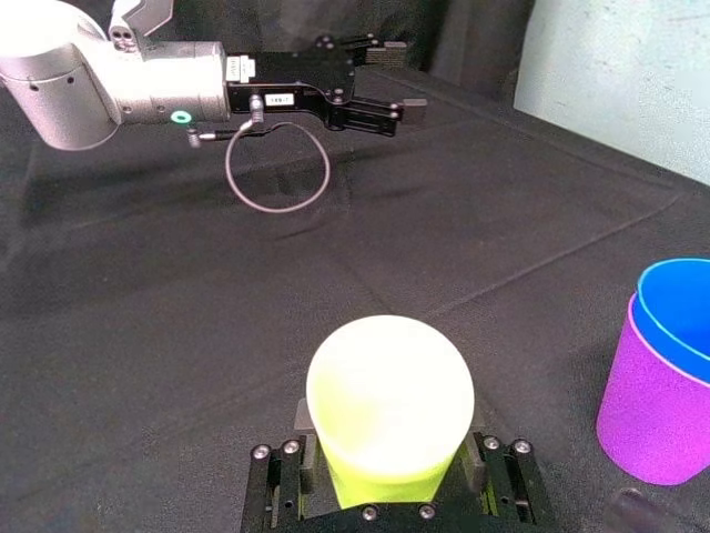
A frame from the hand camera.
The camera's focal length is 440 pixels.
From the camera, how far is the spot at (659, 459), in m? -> 0.189 m
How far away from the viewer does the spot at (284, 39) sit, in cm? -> 72.0 cm
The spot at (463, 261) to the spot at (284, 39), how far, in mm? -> 573 mm
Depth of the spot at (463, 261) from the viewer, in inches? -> 13.5 in
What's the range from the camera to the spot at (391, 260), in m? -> 0.348 m
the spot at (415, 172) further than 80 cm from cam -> no
